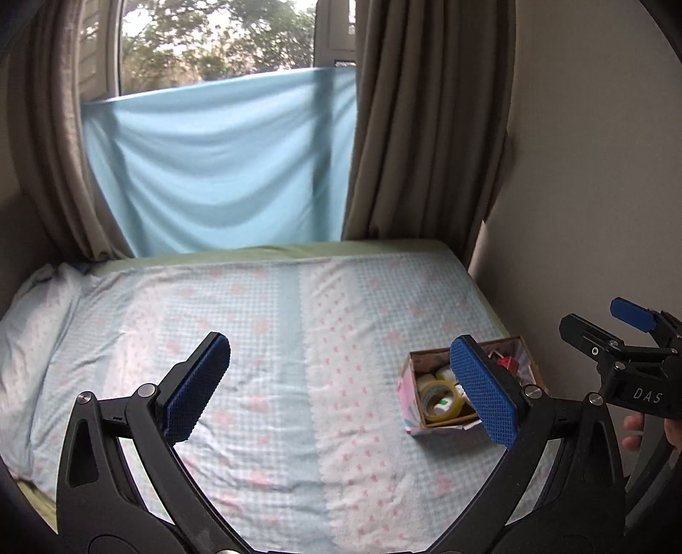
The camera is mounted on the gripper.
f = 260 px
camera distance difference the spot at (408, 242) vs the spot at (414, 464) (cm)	60.1
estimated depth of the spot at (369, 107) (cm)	72.0
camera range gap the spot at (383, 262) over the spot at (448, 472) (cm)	50.5
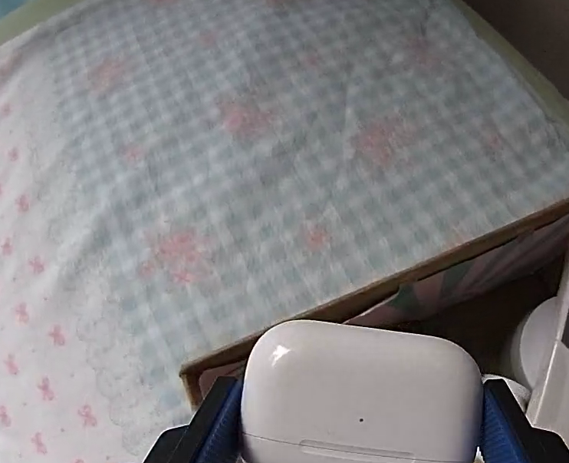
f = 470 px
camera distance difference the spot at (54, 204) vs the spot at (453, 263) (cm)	14.6
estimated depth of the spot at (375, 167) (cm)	34.3
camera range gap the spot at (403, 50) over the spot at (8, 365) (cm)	9.1
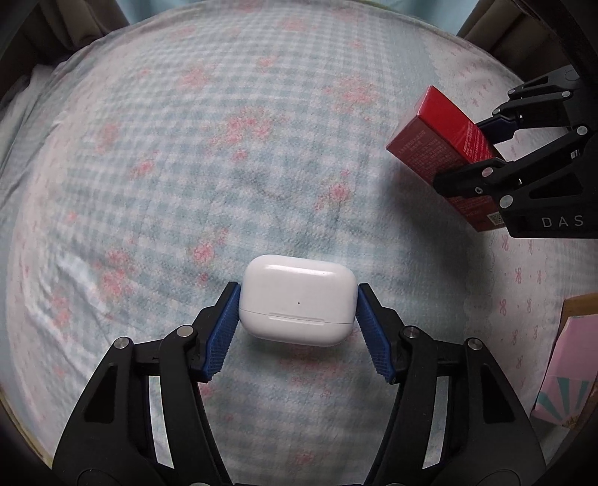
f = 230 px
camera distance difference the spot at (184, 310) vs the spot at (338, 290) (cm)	3.3
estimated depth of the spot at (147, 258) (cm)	14.1
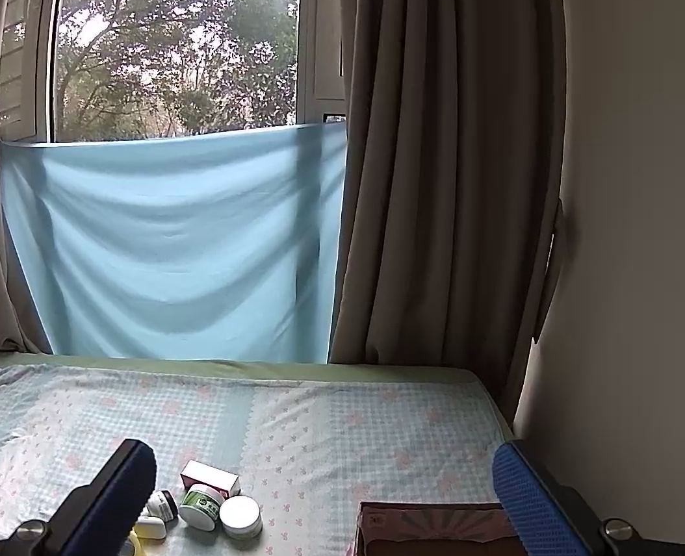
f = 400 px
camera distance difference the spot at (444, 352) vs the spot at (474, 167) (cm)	19.0
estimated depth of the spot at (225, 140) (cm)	107.4
